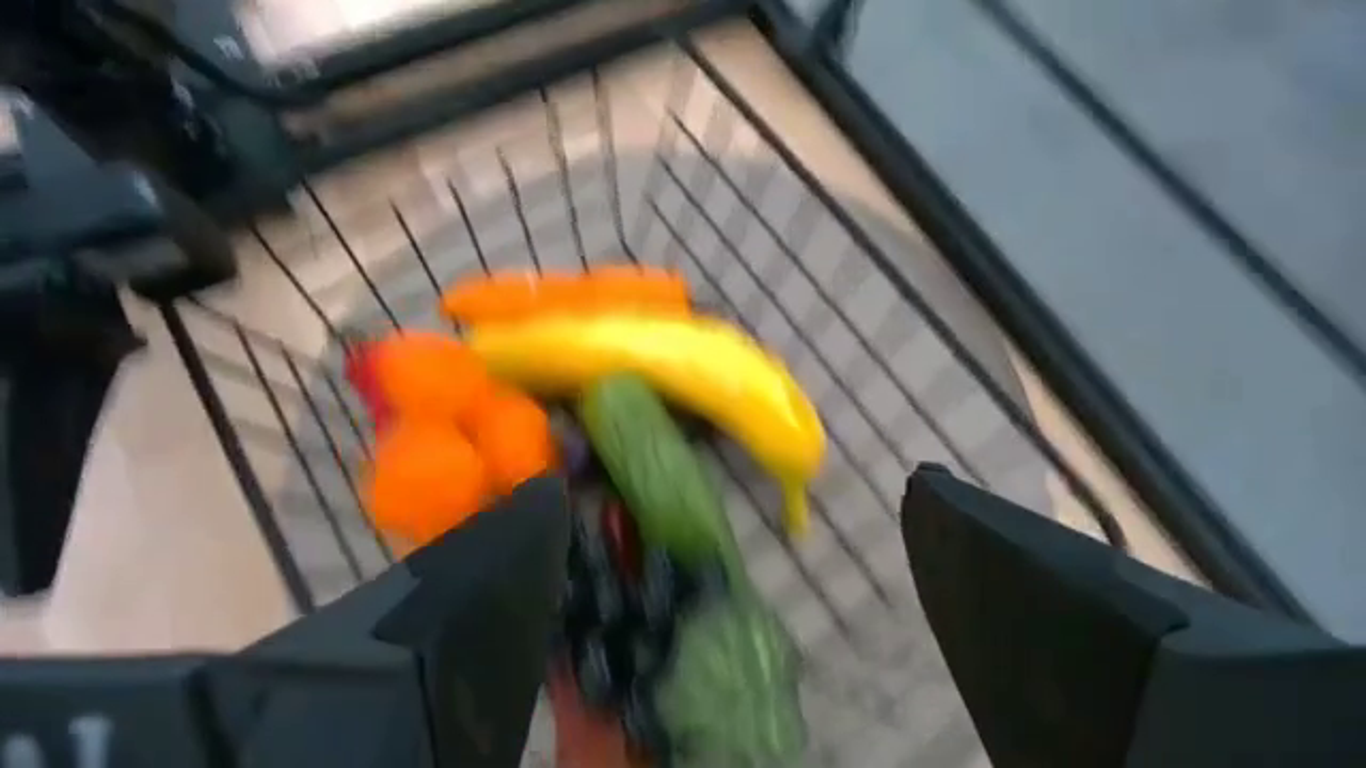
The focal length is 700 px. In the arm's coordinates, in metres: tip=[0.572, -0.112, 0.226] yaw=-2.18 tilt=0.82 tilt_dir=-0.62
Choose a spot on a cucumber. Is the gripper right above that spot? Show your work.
Cucumber: pixel (649, 461)
Going straight down, the gripper lands at: (706, 625)
Offset right in the image ~ -0.021 m
Offset up in the image ~ 0.061 m
Image right, in the arm's axes = (cos(yaw), sin(yaw)) = (cos(-2.18), sin(-2.18)) = (-0.572, -0.820)
Image up, in the arm's axes = (-sin(yaw), cos(yaw)) = (0.820, -0.572)
Move = offset right * image right + offset up * image up = -0.021 * (-0.572, -0.820) + 0.061 * (0.820, -0.572) = (0.062, -0.018) m
Goal = tip + move = (0.572, -0.112) + (0.062, -0.018) = (0.634, -0.130) m
Distance to move = sqrt(0.062**2 + (-0.018)**2) = 0.065 m
Lined up (within 0.02 m)? 0.065 >= 0.02, so no
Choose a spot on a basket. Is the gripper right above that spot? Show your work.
Basket: pixel (856, 278)
Going straight down, the gripper lands at: (706, 625)
Offset right in the image ~ 0.093 m
Offset up in the image ~ 0.201 m
Image right, in the arm's axes = (cos(yaw), sin(yaw)) = (cos(-2.18), sin(-2.18)) = (-0.572, -0.820)
Image up, in the arm's axes = (-sin(yaw), cos(yaw)) = (0.820, -0.572)
Move = offset right * image right + offset up * image up = 0.093 * (-0.572, -0.820) + 0.201 * (0.820, -0.572) = (0.112, -0.191) m
Goal = tip + move = (0.572, -0.112) + (0.112, -0.191) = (0.684, -0.303) m
Distance to move = sqrt(0.112**2 + (-0.191)**2) = 0.221 m
Lined up (within 0.02 m)? 0.221 >= 0.02, so no
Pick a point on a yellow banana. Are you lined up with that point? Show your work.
Yellow banana: pixel (684, 365)
Going straight down, the gripper lands at: (706, 625)
Offset right in the image ~ -0.008 m
Offset up in the image ~ 0.106 m
Image right, in the arm's axes = (cos(yaw), sin(yaw)) = (cos(-2.18), sin(-2.18)) = (-0.572, -0.820)
Image up, in the arm's axes = (-sin(yaw), cos(yaw)) = (0.820, -0.572)
Move = offset right * image right + offset up * image up = -0.008 * (-0.572, -0.820) + 0.106 * (0.820, -0.572) = (0.091, -0.054) m
Goal = tip + move = (0.572, -0.112) + (0.091, -0.054) = (0.663, -0.166) m
Distance to move = sqrt(0.091**2 + (-0.054)**2) = 0.106 m
Lined up (within 0.02 m)? 0.106 >= 0.02, so no
